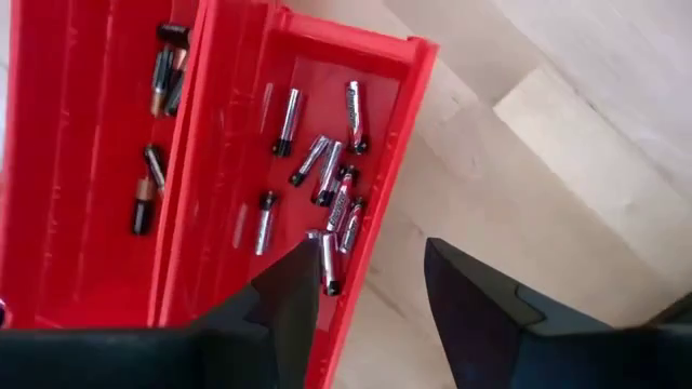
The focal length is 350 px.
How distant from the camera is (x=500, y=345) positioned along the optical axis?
0.211 feet

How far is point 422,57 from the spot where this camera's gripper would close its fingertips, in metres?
0.109

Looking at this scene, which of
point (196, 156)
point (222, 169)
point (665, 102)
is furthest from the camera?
point (665, 102)

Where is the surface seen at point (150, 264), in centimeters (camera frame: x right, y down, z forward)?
(-16.5, 6.1, 29.7)

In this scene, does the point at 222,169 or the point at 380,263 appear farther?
the point at 380,263

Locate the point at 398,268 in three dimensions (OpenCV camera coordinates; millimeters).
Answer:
(42, 59, 273)

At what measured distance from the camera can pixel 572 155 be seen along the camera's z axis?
240 mm

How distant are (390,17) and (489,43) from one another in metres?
0.069

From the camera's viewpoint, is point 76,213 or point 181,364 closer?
point 181,364

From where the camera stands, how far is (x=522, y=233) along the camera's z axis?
25.4 cm

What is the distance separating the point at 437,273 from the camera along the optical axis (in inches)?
3.64

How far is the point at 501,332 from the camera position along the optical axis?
0.210 feet

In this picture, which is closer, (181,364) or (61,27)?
(181,364)

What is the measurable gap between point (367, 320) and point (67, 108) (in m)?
0.250

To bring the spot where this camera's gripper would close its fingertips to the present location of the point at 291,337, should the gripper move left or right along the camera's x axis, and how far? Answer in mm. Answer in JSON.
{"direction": "left", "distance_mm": 19}

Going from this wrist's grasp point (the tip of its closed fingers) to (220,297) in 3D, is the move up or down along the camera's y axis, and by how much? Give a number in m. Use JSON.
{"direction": "down", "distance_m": 0.056}

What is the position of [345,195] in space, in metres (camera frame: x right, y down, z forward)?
(0.001, 0.002, 0.254)

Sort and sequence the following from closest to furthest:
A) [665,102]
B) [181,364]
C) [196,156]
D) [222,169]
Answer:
[181,364]
[196,156]
[222,169]
[665,102]

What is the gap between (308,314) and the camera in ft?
0.234

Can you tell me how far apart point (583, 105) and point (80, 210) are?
0.344 metres

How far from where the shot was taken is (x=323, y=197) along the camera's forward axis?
25.6cm

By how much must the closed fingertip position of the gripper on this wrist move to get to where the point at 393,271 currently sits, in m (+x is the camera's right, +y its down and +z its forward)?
(0.027, 0.044, 0.165)

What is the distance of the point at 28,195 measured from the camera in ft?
0.650

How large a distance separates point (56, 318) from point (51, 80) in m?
0.161

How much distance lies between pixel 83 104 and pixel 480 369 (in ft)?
0.824

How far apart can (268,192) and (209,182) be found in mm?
76

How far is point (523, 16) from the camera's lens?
229mm
